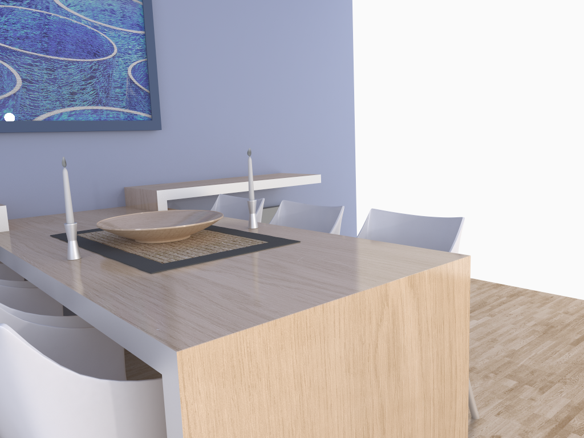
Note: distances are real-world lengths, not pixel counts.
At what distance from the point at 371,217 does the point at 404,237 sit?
163mm

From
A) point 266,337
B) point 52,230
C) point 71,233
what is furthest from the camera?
point 52,230

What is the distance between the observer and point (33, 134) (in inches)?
112

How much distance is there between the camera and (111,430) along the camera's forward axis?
1011 millimetres

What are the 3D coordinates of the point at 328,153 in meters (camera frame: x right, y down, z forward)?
(0.32, -0.57, 4.38)

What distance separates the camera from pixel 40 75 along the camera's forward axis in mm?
2786

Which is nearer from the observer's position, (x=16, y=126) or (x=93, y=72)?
(x=16, y=126)

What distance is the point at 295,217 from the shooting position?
8.40 ft

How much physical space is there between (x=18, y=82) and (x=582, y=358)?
10.5 feet

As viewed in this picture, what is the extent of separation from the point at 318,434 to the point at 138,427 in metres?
0.41

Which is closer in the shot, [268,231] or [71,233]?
[71,233]

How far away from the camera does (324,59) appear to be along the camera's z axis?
425 centimetres

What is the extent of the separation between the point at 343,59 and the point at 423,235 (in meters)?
2.79

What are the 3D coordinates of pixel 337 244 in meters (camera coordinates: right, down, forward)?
(0.16, 0.09, 1.79)

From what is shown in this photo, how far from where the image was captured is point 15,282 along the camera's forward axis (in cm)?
193

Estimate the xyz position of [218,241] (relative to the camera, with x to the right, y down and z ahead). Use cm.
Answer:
(-28, 9, 193)

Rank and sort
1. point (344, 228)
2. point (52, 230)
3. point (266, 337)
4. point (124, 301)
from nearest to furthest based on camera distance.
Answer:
point (266, 337) → point (124, 301) → point (52, 230) → point (344, 228)

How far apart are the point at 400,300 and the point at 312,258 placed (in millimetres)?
356

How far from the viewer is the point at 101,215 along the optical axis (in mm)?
2818

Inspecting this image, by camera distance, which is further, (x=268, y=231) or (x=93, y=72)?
(x=93, y=72)

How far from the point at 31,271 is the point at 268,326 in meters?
1.02

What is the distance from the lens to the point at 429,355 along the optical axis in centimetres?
146

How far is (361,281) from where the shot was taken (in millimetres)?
1321
